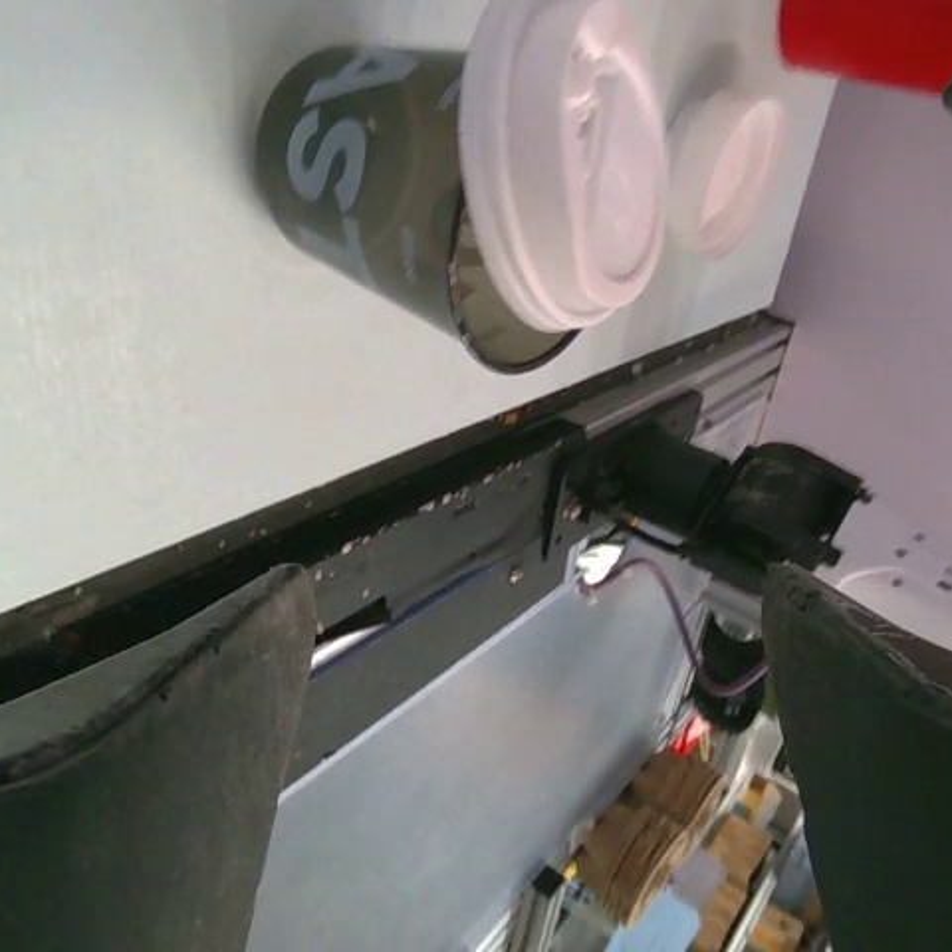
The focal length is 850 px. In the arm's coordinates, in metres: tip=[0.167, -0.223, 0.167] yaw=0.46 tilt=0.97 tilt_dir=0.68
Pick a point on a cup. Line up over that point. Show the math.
Cup: pixel (361, 167)
Going straight down, the gripper lands at: (29, 322)
Offset right in the image ≈ 0.068 m
Offset up in the image ≈ 0.031 m
Image right, in the arm's axes = (cos(yaw), sin(yaw)) = (cos(0.46), sin(0.46)) = (0.896, 0.444)
Image up, in the arm's axes = (-sin(yaw), cos(yaw)) = (-0.444, 0.896)
Move = offset right × image right + offset up × image up = 0.068 × (0.896, 0.444) + 0.031 × (-0.444, 0.896) = (0.047, 0.058) m
New position = tip + move = (0.167, -0.223) + (0.047, 0.058) = (0.214, -0.165) m
Length of the move = √(0.047² + 0.058²) = 0.075 m
Lined up already (within 0.02 m)? 0.075 ≥ 0.02, so no
